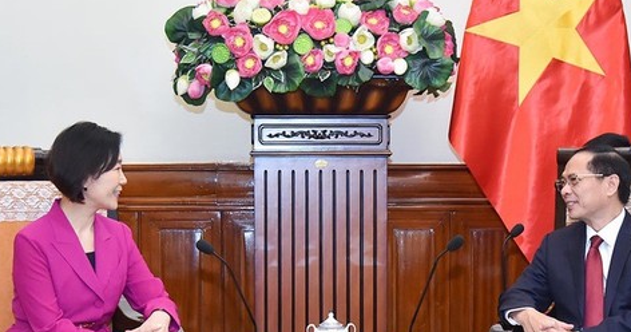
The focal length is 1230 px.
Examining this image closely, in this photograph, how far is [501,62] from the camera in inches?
175

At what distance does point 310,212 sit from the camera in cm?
374

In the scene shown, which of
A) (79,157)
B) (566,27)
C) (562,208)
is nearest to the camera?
(79,157)

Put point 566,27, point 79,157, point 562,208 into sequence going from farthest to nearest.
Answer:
point 566,27
point 562,208
point 79,157

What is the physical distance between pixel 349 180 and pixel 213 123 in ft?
4.80

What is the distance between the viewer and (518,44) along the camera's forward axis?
175 inches

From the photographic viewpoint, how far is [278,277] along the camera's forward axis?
12.2 ft

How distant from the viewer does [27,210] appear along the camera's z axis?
3454 mm

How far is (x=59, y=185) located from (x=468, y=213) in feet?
7.33

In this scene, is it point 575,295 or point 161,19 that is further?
point 161,19

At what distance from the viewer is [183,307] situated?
4924 millimetres

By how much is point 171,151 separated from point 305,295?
4.95 ft

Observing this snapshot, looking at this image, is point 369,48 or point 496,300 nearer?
point 369,48

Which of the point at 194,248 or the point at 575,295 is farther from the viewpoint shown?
the point at 194,248

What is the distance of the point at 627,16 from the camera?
16.8 feet

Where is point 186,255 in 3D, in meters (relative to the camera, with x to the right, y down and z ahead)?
(-0.51, 0.35, 4.92)

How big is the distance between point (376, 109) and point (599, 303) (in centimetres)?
86

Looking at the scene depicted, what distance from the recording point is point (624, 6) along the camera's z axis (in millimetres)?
5133

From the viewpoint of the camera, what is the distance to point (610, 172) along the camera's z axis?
3.32 metres

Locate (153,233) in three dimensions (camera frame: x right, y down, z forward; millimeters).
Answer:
(-647, 269, 4917)

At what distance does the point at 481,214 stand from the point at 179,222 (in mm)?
1206

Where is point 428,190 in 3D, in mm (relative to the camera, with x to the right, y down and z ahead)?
(452, 99, 4928)

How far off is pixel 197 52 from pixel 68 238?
0.75 meters
